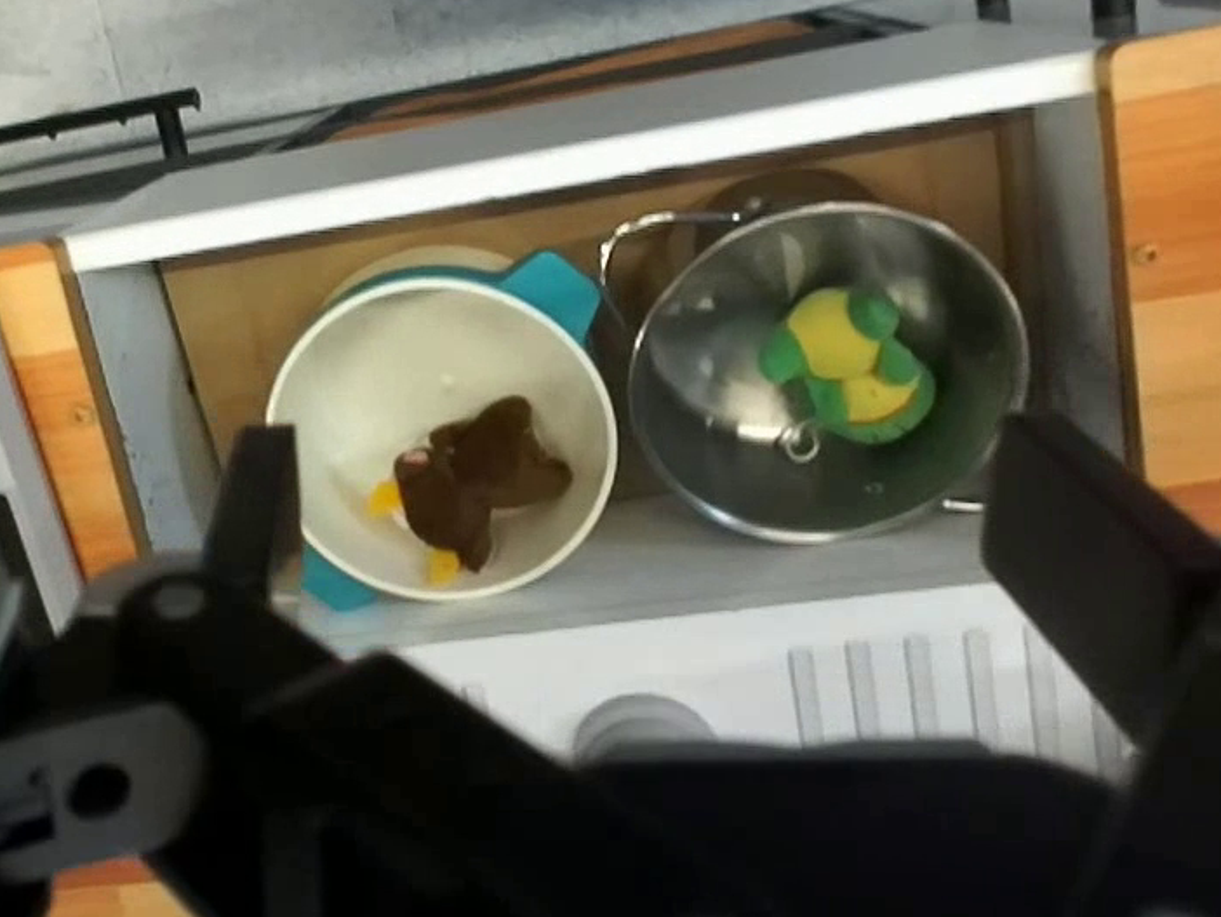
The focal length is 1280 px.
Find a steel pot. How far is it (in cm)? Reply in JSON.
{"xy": [792, 484], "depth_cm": 47.5}
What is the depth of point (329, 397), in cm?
49.8
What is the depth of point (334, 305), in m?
0.450
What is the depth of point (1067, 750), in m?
0.437
